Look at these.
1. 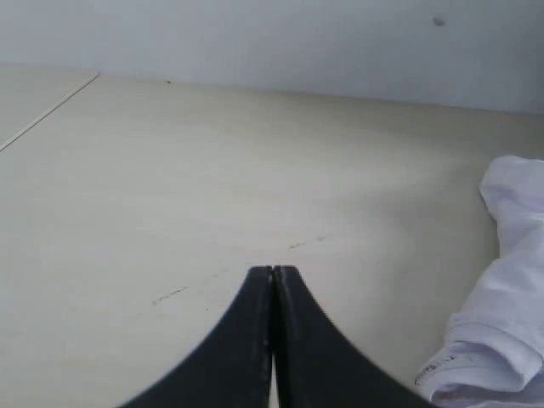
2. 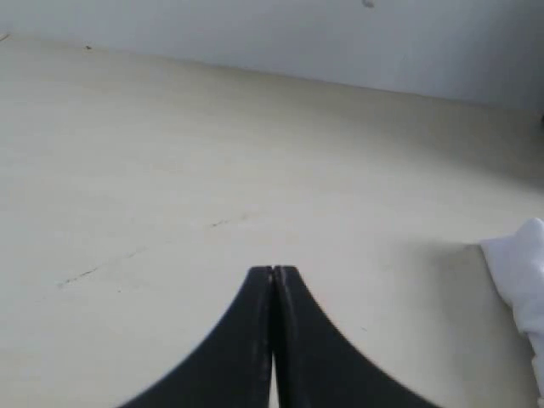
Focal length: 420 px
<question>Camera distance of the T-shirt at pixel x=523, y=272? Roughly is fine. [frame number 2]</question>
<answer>0.34 metres</answer>
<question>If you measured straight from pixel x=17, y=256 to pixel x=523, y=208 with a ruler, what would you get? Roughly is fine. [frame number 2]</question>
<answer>0.49 metres</answer>
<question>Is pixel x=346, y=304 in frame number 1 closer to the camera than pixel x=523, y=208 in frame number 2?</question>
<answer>yes</answer>
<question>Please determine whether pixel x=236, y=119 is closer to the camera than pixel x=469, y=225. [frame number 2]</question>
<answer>no</answer>
